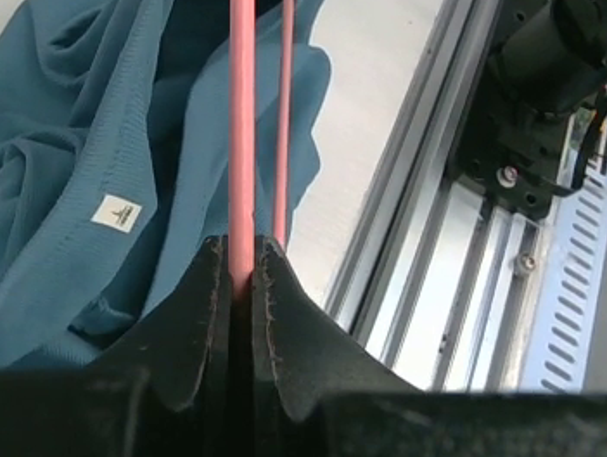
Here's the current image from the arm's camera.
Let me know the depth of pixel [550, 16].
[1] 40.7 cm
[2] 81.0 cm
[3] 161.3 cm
[1]

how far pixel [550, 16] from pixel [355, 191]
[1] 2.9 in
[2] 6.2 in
[2]

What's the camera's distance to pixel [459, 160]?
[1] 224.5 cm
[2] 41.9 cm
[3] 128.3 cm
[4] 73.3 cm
[2]

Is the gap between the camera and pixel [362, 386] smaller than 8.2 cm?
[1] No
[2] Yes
[2]

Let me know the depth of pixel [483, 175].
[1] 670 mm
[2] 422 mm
[2]

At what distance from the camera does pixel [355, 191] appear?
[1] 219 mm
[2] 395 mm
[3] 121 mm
[2]

